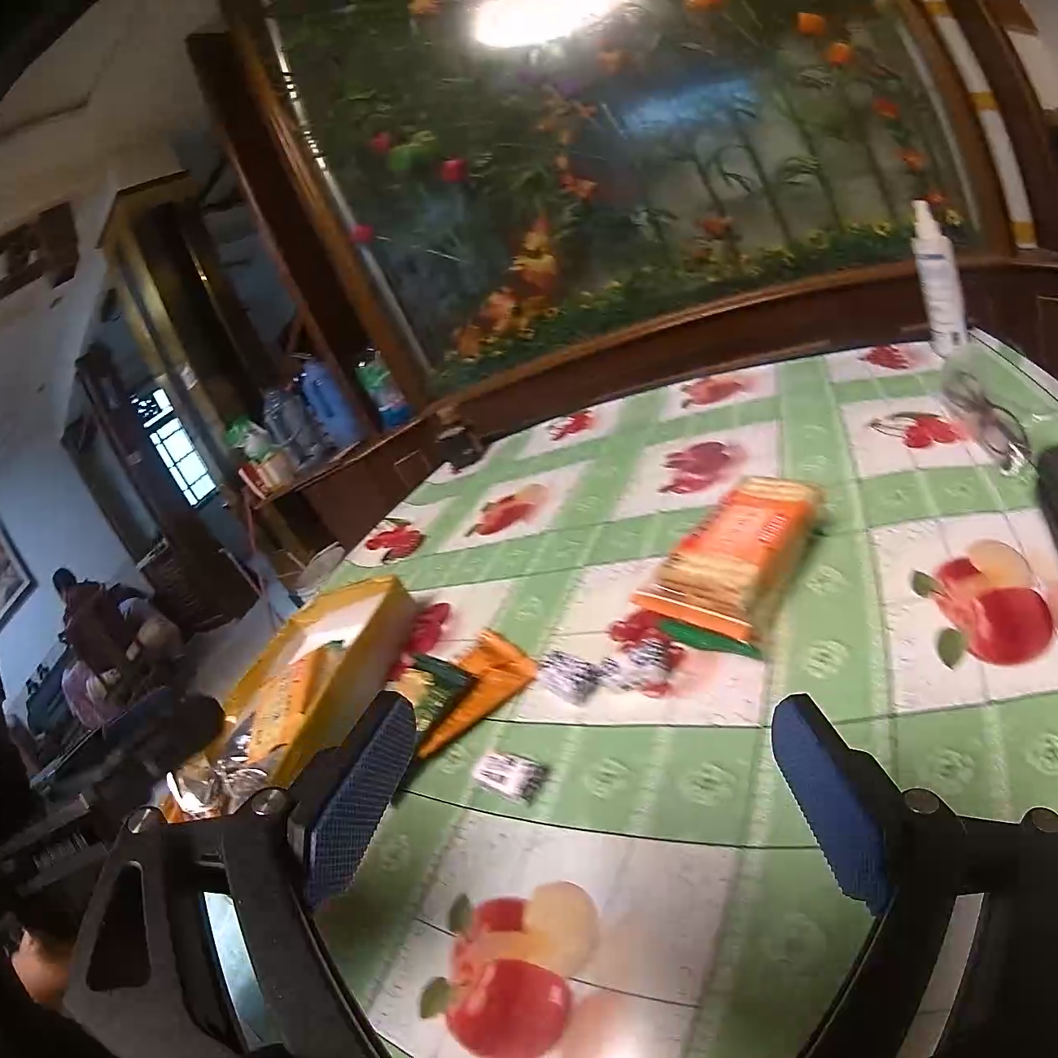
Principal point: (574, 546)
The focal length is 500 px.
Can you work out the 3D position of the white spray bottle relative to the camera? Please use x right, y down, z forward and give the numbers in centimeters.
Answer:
34.9, -30.5, 34.6
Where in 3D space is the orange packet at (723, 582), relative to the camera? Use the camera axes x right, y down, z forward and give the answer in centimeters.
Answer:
6.5, 1.0, 23.7
